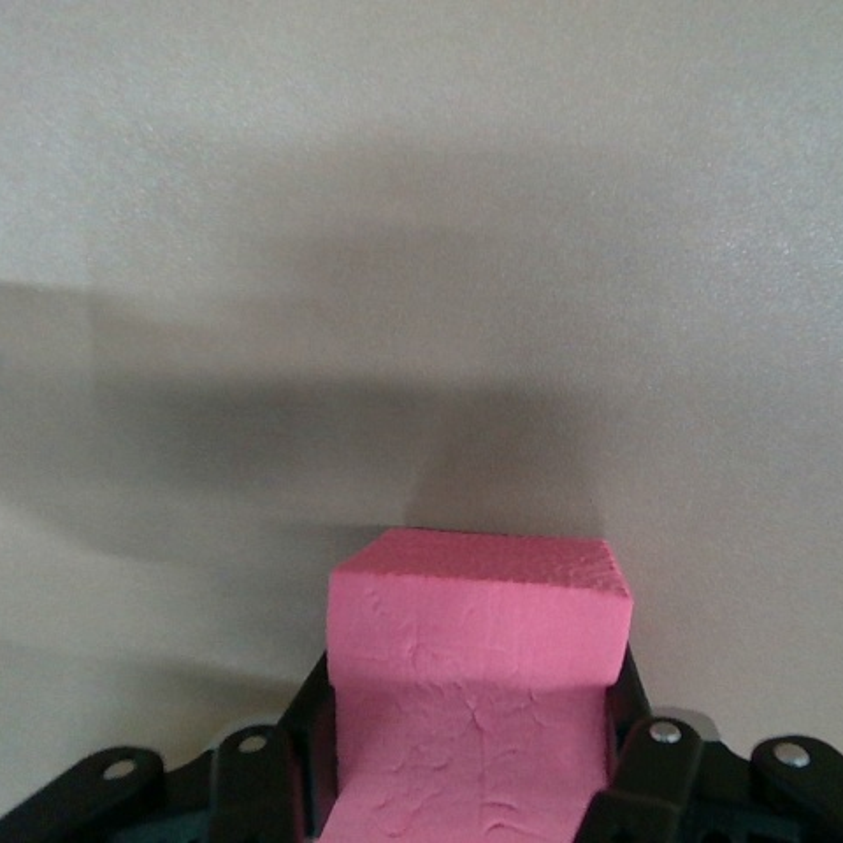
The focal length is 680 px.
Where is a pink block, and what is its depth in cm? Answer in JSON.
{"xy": [476, 645], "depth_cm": 13.4}
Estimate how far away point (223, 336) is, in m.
0.19
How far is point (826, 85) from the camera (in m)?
0.16
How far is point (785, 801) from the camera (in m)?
0.10
